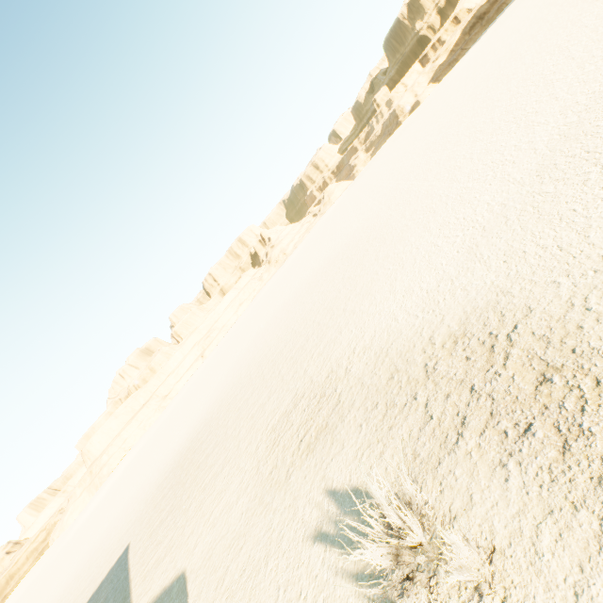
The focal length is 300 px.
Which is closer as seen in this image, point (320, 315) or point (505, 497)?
point (505, 497)

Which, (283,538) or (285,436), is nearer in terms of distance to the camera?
(283,538)

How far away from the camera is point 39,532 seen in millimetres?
73625

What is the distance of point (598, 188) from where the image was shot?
657 cm

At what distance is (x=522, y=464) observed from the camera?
417cm

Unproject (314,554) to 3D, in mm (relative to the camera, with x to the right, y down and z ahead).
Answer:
(256, 5100, 6078)

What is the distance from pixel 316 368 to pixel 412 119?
73.7 meters

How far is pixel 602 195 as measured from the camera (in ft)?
20.8

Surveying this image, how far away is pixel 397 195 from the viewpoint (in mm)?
24203

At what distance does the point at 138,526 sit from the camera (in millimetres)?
19219

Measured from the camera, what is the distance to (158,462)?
1198 inches

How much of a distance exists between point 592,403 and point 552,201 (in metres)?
5.83

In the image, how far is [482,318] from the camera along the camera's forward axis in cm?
675

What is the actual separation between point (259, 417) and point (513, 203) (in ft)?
43.2

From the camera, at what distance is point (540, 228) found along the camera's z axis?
7.25 meters

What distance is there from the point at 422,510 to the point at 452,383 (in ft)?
7.91

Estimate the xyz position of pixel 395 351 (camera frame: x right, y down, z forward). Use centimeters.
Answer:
(272, 146, 874)

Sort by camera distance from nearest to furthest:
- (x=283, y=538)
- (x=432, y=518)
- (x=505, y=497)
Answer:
1. (x=505, y=497)
2. (x=432, y=518)
3. (x=283, y=538)

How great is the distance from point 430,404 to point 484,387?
3.87 ft

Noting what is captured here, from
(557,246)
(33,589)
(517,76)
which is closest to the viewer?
(557,246)

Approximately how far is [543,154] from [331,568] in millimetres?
12565

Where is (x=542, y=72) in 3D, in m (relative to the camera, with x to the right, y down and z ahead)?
(12.31, -11.73, 15.41)
